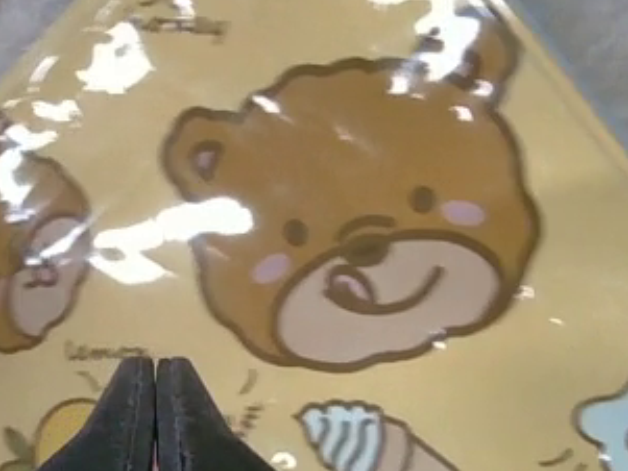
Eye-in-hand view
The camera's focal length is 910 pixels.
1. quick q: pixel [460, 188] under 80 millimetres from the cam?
nope
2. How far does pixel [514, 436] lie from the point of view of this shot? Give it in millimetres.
202
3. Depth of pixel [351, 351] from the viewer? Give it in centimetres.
21.0
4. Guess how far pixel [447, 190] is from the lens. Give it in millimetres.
199
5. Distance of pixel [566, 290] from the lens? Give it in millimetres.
195
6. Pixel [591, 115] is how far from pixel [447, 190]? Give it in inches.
1.2
